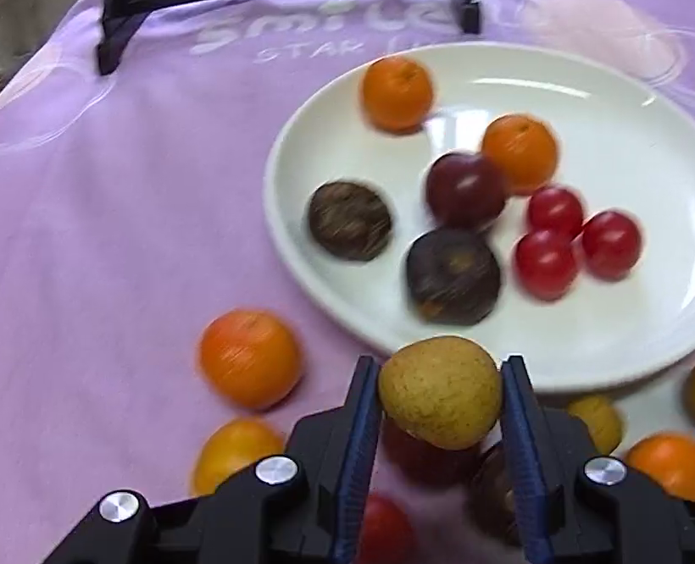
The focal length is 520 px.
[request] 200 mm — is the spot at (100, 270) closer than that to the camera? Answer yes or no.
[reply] No.
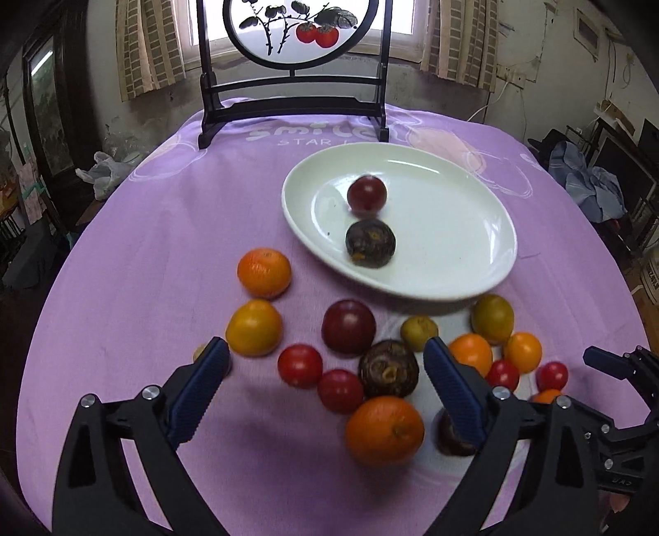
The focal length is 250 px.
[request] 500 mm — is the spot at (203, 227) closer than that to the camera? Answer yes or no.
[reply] Yes.
